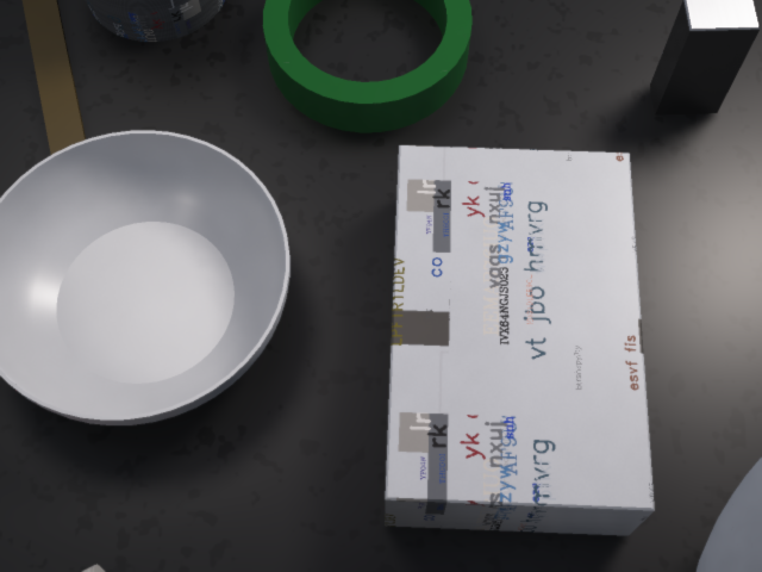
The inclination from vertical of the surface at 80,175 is 30 degrees.
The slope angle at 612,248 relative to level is 0 degrees.
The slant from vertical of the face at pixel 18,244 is 40 degrees.
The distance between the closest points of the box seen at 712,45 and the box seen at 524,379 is 2 inches.
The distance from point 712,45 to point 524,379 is 7 inches.
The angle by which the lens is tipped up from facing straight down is 25 degrees.
